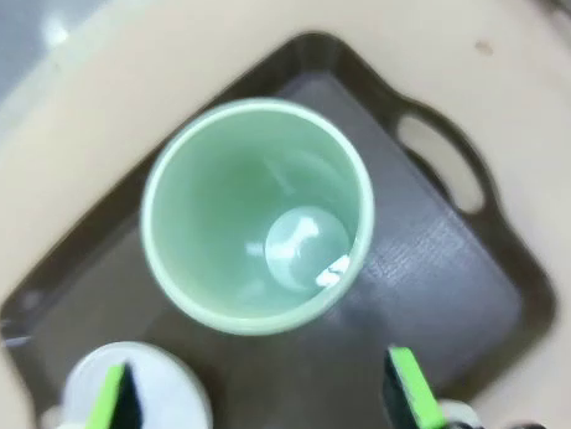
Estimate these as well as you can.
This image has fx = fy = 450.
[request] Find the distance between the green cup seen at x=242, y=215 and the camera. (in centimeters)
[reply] 26.5cm, roughly.
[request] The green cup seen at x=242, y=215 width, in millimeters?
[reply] Probably around 89mm.
